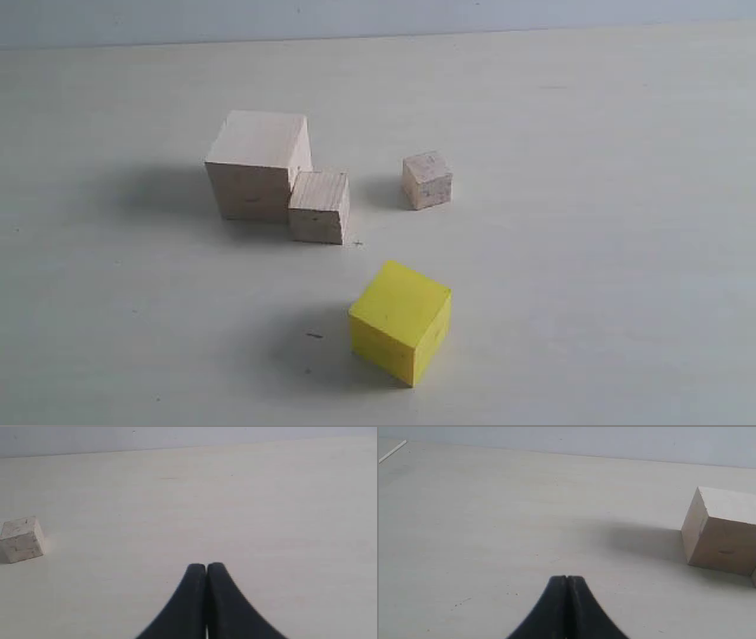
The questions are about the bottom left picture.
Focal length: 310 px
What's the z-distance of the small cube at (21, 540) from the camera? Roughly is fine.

Roughly 15 inches

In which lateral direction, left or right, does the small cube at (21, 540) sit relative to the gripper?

Left

